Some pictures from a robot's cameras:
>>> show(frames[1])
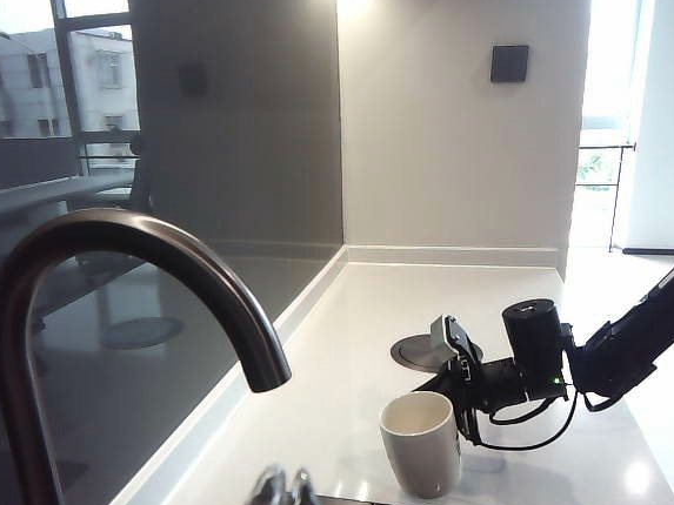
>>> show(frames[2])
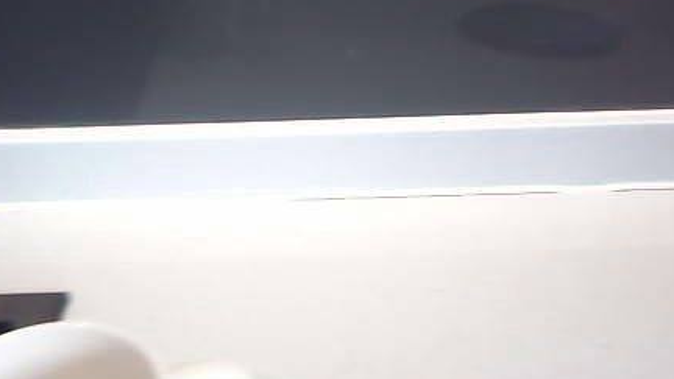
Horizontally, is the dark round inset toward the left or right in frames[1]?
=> Left
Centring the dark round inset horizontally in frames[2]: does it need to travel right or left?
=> Left
